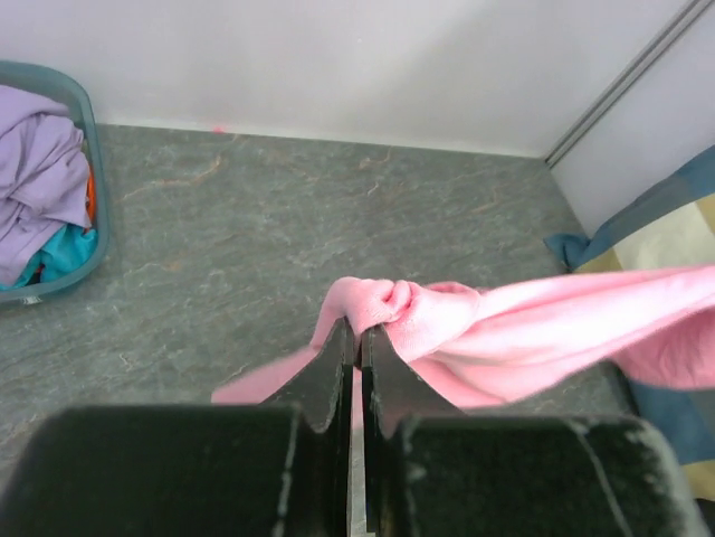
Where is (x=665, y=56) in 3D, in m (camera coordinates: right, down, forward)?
(0.581, -0.411, 0.834)

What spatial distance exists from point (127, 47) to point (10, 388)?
46.3 centimetres

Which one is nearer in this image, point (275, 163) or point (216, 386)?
point (216, 386)

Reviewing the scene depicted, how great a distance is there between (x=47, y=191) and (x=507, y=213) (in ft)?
2.547

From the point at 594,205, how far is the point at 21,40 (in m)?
1.070

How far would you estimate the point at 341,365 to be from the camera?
0.321 ft

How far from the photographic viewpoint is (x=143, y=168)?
2.170 feet

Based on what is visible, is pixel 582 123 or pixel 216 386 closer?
pixel 216 386

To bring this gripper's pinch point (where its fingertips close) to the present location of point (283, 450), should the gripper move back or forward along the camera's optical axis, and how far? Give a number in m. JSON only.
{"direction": "back", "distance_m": 0.113}

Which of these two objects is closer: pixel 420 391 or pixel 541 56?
pixel 420 391

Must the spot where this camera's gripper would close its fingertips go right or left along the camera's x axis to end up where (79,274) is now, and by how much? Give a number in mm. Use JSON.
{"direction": "left", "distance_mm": 309}

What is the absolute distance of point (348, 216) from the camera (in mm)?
751

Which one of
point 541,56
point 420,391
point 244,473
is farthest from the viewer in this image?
point 541,56

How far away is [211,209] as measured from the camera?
26.19 inches

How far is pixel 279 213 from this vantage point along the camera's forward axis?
70.5 centimetres

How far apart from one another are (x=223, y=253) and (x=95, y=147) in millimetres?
211

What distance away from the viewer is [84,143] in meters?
0.558

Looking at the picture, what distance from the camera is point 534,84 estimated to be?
86.4 centimetres

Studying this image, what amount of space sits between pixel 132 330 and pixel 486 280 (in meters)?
0.567

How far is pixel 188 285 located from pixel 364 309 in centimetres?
51.2

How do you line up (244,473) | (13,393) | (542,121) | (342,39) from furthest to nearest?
(542,121) → (342,39) → (13,393) → (244,473)

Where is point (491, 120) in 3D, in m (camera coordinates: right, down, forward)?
(0.269, -0.317, 0.923)

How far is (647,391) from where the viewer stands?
0.699 meters

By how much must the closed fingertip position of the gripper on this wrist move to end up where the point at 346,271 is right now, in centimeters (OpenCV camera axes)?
(-2.5, -1.7, 54.3)

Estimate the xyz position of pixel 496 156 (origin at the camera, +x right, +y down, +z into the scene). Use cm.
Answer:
(30.4, -26.1, 99.9)

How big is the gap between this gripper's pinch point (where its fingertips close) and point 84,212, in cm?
48.9

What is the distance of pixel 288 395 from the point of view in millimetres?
81
